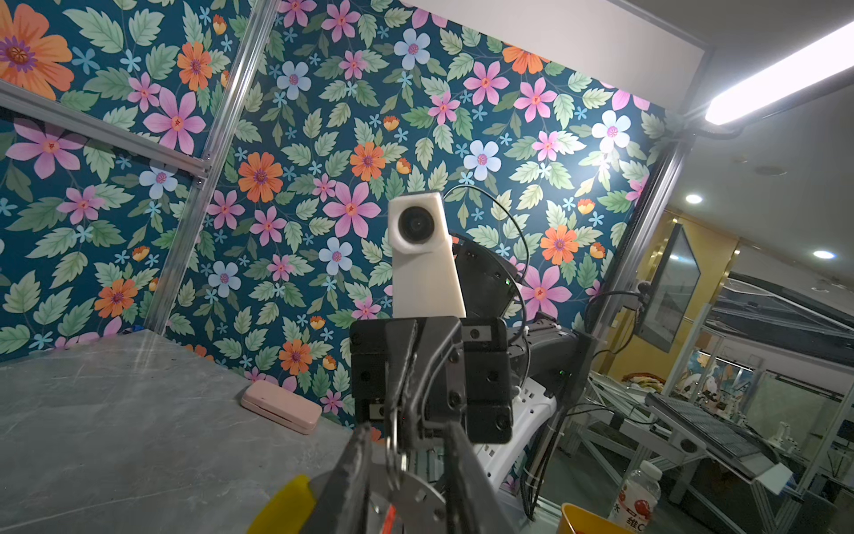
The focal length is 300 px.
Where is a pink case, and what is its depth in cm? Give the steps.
Location: (265, 399)
Opposite edges: (246, 390), (316, 422)
Span in the image = √((316 − 246)² + (422 − 390)²) = 77 px
Actual span ≈ 16.3 cm
Depth = focal length × actual span ÷ span in the image = 300 × 16.3 ÷ 77 = 63.5 cm
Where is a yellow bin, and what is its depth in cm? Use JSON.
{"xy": [576, 514], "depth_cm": 66.3}
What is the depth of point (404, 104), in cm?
72.3
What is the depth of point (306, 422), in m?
0.630
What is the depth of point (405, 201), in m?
0.181
